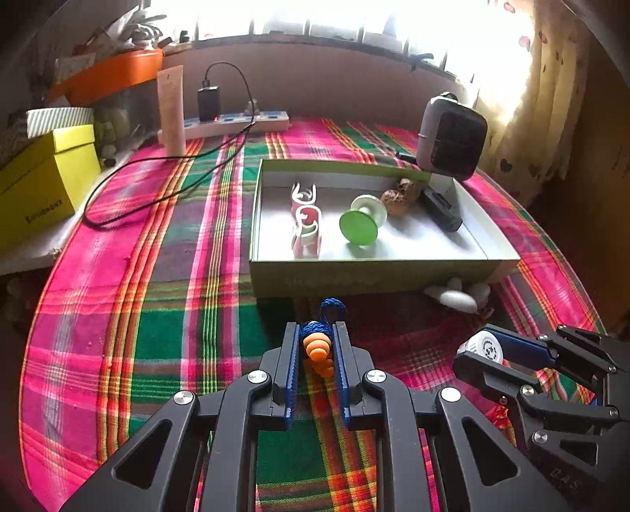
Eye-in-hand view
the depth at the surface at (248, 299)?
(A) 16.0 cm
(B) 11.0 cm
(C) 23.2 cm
A
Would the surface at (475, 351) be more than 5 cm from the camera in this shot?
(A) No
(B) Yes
B
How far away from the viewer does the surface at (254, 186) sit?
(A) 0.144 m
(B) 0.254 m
B
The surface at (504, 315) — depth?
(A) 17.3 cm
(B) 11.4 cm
A
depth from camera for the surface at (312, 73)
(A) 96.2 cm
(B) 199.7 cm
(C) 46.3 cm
C
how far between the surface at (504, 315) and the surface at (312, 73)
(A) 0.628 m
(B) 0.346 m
A
